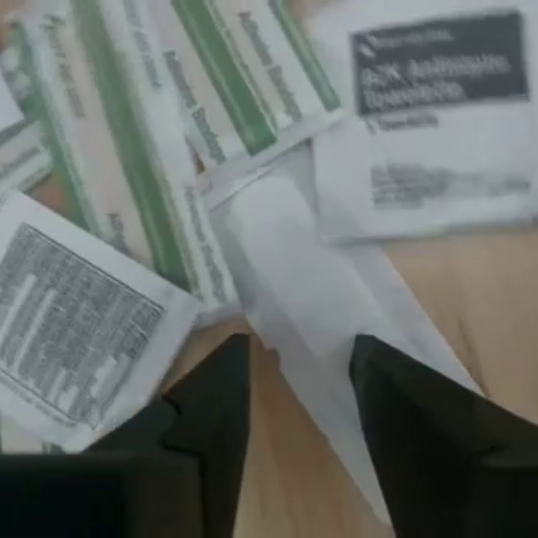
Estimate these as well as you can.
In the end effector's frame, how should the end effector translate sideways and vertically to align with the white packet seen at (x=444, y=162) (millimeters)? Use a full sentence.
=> In the tool frame, pointing the fingers straight at the white packet seen at (x=444, y=162) calls for a shift of 30 mm to the right and 41 mm up.
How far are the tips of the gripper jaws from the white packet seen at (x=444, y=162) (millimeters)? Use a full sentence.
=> Measured at the fingertips, my distance to the white packet seen at (x=444, y=162) is 52 mm.
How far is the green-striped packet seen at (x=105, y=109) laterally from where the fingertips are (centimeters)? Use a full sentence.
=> To be in line with the green-striped packet seen at (x=105, y=109), the fingertips should slide 4.7 cm to the left.
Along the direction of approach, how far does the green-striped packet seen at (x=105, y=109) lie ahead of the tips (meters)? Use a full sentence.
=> Depth-wise, along the approach, the green-striped packet seen at (x=105, y=109) lies in front of the fingers by 0.025 m.
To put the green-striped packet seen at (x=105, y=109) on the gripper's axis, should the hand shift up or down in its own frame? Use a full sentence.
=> To aim directly at the green-striped packet seen at (x=105, y=109), the end effector must shift, in its own frame, up.
